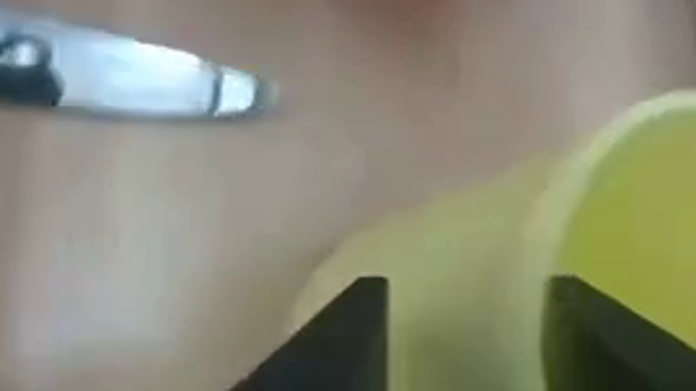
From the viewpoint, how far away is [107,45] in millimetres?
169

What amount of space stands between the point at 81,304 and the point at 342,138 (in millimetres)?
67

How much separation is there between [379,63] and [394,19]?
0.013 metres

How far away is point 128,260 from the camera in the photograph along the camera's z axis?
164 millimetres

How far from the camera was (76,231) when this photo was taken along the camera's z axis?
16.1 cm

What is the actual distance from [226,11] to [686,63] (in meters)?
0.146

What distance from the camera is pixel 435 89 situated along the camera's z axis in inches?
8.11

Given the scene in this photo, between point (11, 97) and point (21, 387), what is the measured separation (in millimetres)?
52

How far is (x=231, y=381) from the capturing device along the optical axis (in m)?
0.169

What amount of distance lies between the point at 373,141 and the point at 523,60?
5.4 centimetres

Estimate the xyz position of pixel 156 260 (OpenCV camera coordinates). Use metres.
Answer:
(-0.037, 0.012, 0.167)

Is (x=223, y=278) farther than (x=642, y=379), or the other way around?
(x=223, y=278)

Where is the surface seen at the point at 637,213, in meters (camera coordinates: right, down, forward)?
(0.056, 0.003, 0.160)

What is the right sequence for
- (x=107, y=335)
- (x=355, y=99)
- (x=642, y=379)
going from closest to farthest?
1. (x=642, y=379)
2. (x=107, y=335)
3. (x=355, y=99)

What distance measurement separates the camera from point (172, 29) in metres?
0.178

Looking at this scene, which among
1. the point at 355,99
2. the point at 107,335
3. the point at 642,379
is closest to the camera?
the point at 642,379

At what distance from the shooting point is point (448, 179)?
203mm

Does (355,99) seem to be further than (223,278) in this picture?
Yes

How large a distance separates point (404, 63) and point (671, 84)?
0.306ft

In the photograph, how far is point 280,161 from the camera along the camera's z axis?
0.601 feet

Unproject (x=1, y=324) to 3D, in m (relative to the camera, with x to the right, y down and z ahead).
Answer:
(-0.061, 0.023, 0.152)

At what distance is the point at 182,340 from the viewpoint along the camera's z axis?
16.6 centimetres
